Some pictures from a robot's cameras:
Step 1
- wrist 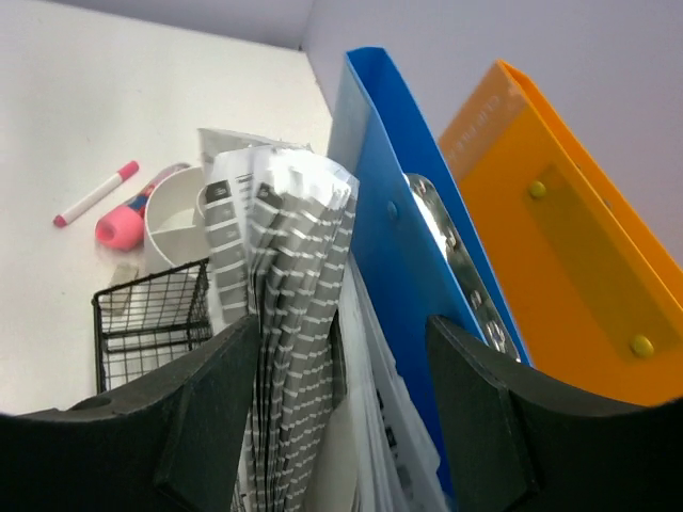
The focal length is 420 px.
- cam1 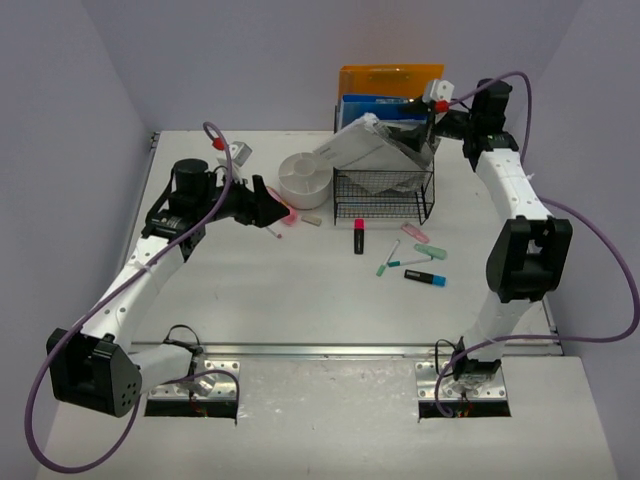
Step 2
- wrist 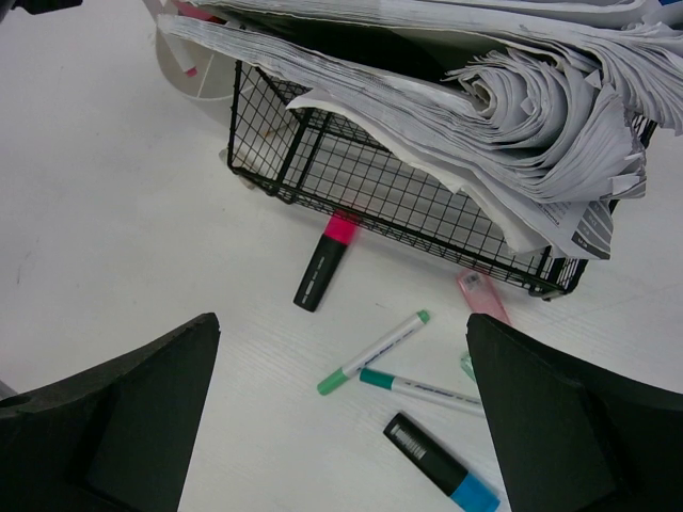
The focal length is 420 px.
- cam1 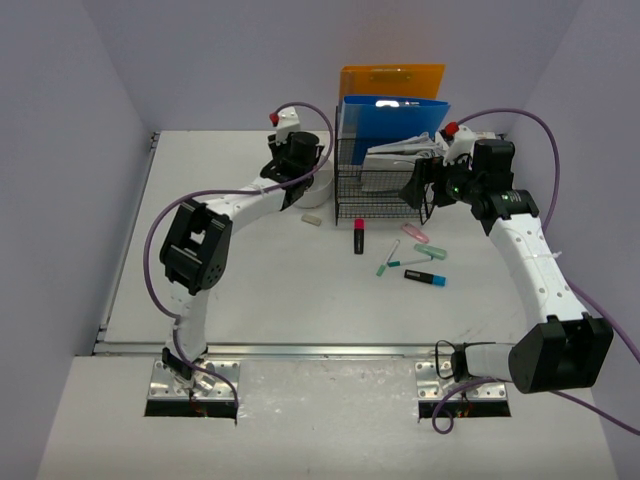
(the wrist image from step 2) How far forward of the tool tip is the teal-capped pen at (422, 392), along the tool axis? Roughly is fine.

Something like 0.07 meters.

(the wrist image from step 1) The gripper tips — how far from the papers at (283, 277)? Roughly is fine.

roughly 0.03 meters

